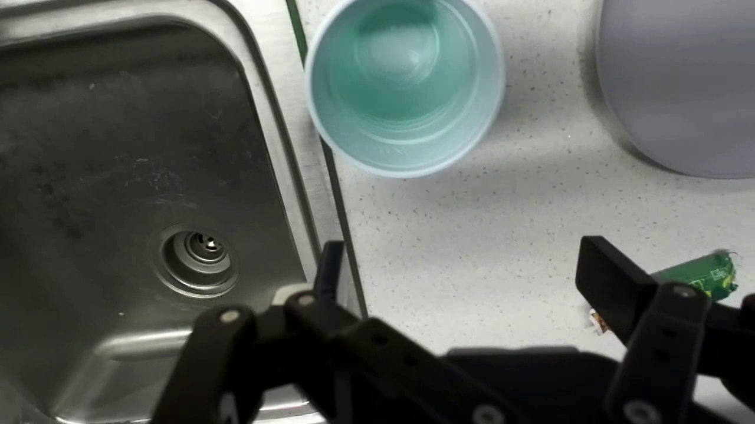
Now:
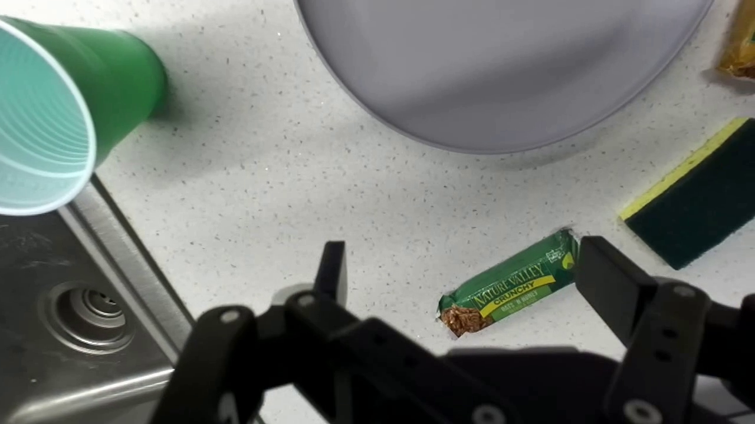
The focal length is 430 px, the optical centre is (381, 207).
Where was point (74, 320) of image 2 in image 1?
[174, 262]
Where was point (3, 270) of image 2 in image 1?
[127, 202]
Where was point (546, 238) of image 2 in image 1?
[706, 257]
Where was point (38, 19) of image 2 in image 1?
out of view
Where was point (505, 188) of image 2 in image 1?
[689, 208]
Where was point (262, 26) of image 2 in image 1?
[543, 24]
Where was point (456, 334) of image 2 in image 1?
[603, 330]
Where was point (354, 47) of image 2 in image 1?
[623, 61]
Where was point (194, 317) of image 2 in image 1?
[362, 280]
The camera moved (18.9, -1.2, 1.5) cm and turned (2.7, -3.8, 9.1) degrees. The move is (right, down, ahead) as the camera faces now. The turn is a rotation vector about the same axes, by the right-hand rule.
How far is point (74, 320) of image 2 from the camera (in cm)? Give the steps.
Match in image 1: (174, 262)
Lens distortion: small
Corrected for the turn = (174, 262) rotated by (-2.7, 3.8, -9.1) degrees = (219, 310)
Shift in x = 219 - 74 = 145 px
Pixels from centre = 219 - 381 = -162 px
Depth = (focal length · move right - pixels from centre · move ahead) / shift = (430 · 18.9 - (-162) · 1.5) / 145 = (8127 - (-243)) / 145 = 8370 / 145 = 57.7 cm
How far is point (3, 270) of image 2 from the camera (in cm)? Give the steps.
Match in image 1: (127, 202)
Lens distortion: small
Corrected for the turn = (127, 202) rotated by (-2.7, 3.8, -9.1) degrees = (167, 259)
Shift in x = 167 - 3 = 164 px
Pixels from centre = 167 - 381 = -214 px
Depth = (focal length · move right - pixels from centre · move ahead) / shift = (430 · 18.9 - (-214) · 1.5) / 164 = (8127 - (-321)) / 164 = 8448 / 164 = 51.5 cm
